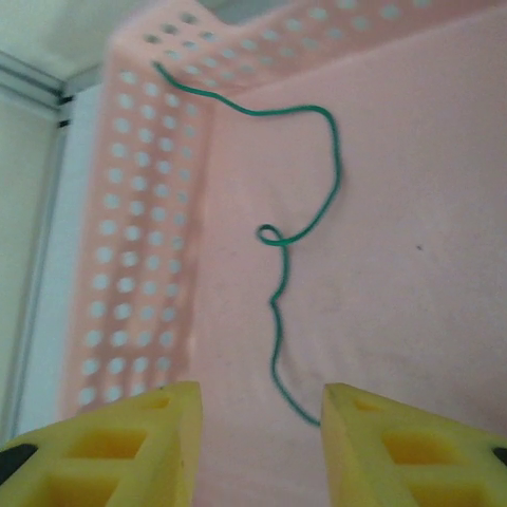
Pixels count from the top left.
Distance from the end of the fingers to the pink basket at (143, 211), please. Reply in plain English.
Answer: The pink basket at (143, 211) is located 17 centimeters from the end effector's fingertips.
